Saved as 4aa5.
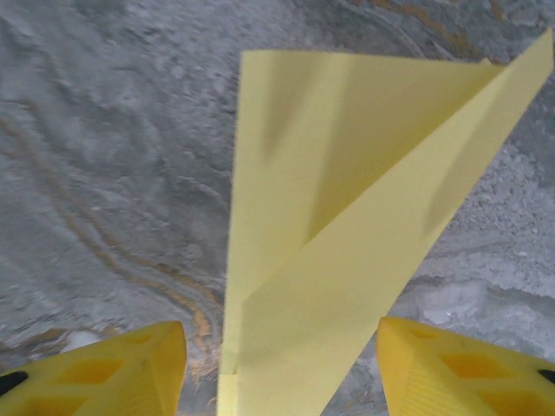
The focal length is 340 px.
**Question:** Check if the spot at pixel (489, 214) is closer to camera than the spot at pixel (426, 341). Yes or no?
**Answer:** No

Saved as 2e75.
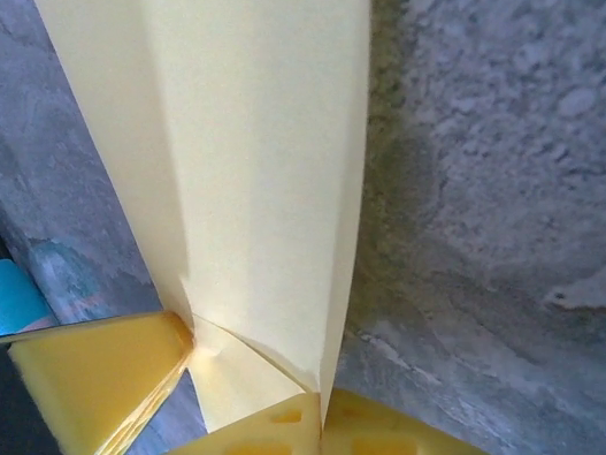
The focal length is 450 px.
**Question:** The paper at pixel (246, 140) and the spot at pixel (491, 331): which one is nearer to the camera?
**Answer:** The spot at pixel (491, 331)

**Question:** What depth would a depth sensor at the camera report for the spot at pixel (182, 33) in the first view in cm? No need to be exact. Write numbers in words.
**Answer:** Ten centimetres

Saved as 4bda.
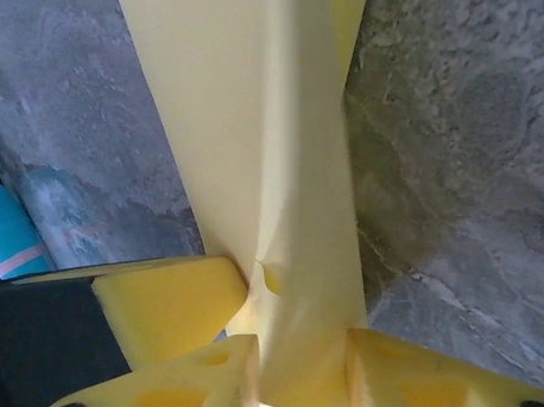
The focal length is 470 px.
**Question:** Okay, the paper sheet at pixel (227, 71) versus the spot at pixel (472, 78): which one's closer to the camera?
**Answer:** The spot at pixel (472, 78)

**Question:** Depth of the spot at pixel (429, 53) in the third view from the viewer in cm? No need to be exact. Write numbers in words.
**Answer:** Six centimetres

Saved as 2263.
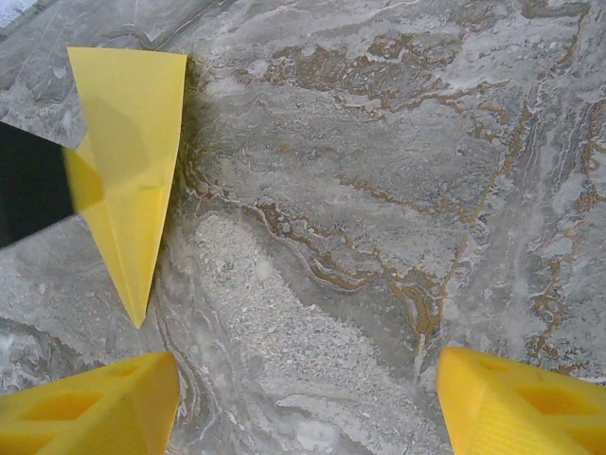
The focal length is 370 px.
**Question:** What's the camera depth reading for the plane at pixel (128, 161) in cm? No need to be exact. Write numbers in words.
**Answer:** Twenty-seven centimetres

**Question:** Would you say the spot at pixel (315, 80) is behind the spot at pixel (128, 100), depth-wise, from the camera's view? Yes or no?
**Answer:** No

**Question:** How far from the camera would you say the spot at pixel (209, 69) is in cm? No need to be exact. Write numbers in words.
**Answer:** Twenty-eight centimetres

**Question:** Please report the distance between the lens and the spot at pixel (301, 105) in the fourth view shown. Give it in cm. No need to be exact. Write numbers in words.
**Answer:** Twenty-three centimetres

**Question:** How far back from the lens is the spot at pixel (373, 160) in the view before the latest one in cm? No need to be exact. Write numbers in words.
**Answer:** Eight centimetres

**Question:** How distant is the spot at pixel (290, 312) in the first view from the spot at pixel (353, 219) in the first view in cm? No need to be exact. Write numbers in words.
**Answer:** Four centimetres

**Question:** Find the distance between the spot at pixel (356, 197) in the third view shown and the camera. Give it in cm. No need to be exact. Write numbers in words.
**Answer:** Nine centimetres

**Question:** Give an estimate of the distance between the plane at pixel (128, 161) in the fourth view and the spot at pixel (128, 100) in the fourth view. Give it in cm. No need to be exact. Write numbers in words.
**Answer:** Five centimetres

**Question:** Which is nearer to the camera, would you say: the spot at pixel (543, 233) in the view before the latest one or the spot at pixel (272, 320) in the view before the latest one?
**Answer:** The spot at pixel (543, 233) in the view before the latest one

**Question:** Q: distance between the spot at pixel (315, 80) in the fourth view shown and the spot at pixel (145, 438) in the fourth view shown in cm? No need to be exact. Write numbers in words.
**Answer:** Twenty centimetres

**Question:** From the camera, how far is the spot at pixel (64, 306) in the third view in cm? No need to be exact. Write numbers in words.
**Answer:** Twelve centimetres

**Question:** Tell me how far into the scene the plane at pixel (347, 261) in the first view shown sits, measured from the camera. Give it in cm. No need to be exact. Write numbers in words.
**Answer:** Eleven centimetres

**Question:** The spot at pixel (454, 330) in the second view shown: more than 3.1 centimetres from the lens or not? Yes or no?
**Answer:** Yes

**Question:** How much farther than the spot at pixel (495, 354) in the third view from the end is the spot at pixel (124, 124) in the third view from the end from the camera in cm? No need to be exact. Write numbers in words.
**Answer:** Five centimetres

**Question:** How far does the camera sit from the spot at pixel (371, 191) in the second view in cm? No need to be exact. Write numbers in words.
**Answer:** Seven centimetres

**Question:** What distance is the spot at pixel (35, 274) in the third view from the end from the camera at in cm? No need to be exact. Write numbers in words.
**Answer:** Thirty-eight centimetres

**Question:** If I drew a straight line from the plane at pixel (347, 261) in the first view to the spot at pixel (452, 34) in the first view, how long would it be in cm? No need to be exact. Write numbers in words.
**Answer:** Eight centimetres

